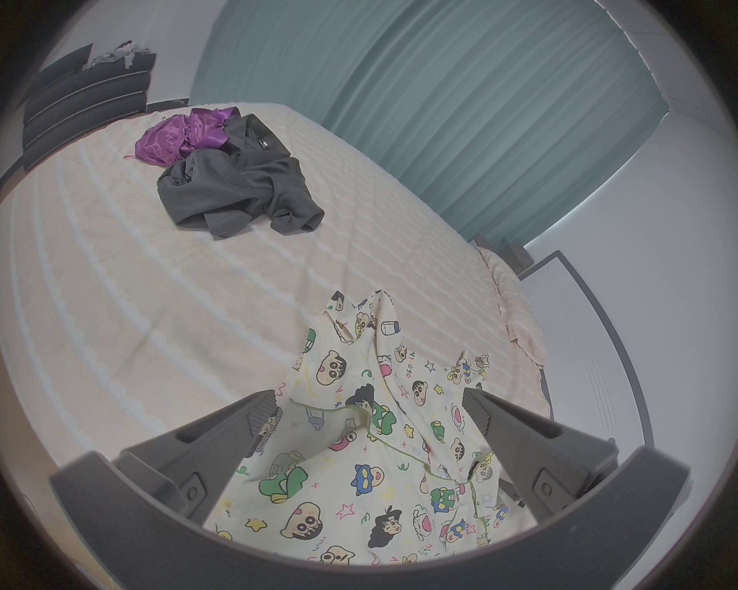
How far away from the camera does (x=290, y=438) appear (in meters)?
0.184

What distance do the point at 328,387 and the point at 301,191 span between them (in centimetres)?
34.6

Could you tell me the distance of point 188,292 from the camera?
0.664 ft

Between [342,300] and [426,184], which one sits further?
[426,184]

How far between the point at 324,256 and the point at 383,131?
1247 mm

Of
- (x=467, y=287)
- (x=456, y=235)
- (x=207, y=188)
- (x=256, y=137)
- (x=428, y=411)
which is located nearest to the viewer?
(x=207, y=188)

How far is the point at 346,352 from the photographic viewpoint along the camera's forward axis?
28.8 cm

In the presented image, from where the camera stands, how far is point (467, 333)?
0.538 m

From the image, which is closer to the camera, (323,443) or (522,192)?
(323,443)

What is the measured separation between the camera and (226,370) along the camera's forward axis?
0.188 metres

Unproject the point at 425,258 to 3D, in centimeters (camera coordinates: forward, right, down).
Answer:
(63.6, 18.9, -11.9)

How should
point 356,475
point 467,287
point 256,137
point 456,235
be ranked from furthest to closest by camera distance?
point 456,235 → point 467,287 → point 256,137 → point 356,475

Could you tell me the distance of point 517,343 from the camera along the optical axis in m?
0.750

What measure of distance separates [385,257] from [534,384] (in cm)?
88.6

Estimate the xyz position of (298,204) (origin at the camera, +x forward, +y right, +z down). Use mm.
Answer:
(340, -130, -168)

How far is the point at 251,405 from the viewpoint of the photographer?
73 millimetres

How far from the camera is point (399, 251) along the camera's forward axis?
21.94 inches

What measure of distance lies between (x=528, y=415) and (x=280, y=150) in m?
0.551

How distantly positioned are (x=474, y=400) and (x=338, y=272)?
0.328m

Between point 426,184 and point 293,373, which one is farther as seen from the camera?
point 426,184

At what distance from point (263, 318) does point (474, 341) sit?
1.796 ft

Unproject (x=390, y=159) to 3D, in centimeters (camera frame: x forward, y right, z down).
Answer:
(120.9, 15.3, -93.4)

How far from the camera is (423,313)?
1.522 ft
